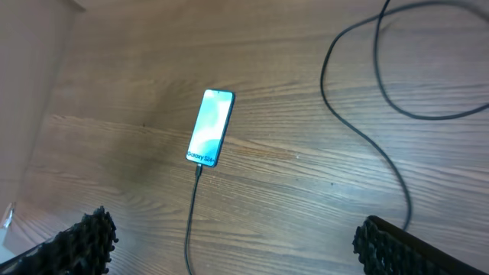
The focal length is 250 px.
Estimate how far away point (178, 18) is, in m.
0.65
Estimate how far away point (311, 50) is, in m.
0.47
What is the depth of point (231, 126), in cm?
50.5
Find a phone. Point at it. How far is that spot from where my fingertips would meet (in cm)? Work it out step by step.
Where the fingertips would meet: pixel (242, 227), depth ≈ 9.5 cm
Phone: pixel (218, 100), depth ≈ 52.2 cm
Ahead = object depth − fingertip depth = 52.2 − 9.5 = 42.7 cm
Right of the fingertips ≈ -5.1 cm
Down from the fingertips ≈ -11.0 cm
Straight-line distance = √(ahead² + right² + down²) = √(42.7² + (-5.1)² + (-11.0)²) = 44.4 cm
